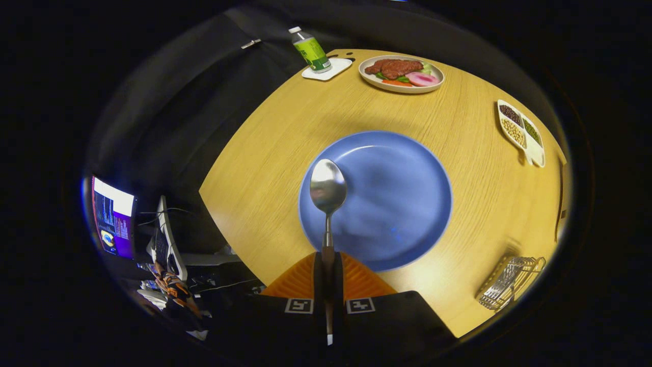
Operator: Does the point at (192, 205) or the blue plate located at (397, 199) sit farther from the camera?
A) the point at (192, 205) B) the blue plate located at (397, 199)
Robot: A)
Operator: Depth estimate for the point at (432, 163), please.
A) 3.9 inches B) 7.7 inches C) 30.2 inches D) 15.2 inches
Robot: B)
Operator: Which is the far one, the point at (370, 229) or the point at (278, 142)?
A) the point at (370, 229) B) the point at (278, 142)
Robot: B)
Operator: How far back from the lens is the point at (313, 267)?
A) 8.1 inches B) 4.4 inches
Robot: B)
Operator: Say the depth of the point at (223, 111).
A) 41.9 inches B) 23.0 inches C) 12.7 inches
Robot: B)
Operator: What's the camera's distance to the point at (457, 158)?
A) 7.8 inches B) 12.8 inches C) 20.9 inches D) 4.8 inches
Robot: A)
